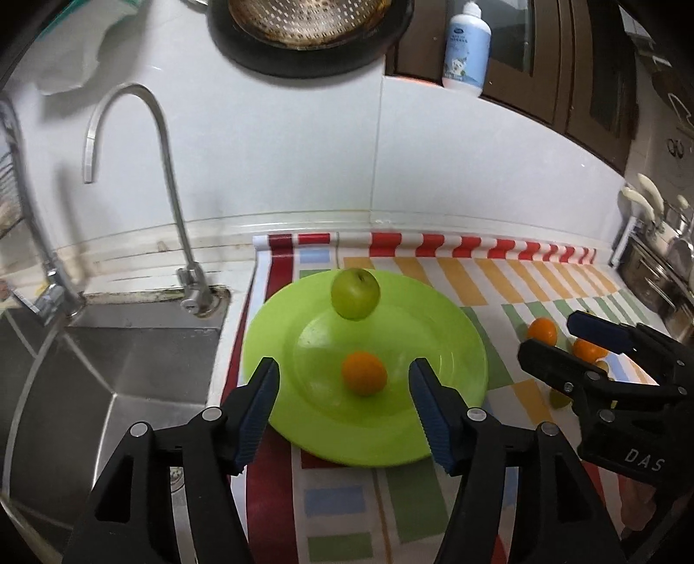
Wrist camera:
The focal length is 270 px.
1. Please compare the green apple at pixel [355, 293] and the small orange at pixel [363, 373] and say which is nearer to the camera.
small orange
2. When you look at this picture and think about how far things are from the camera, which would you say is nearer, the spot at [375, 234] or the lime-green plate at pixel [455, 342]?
lime-green plate at pixel [455, 342]
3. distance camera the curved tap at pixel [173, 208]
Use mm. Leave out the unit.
215
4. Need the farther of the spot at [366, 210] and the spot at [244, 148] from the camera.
spot at [366, 210]
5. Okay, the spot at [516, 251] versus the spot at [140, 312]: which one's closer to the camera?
spot at [140, 312]
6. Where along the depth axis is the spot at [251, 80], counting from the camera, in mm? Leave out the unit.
217
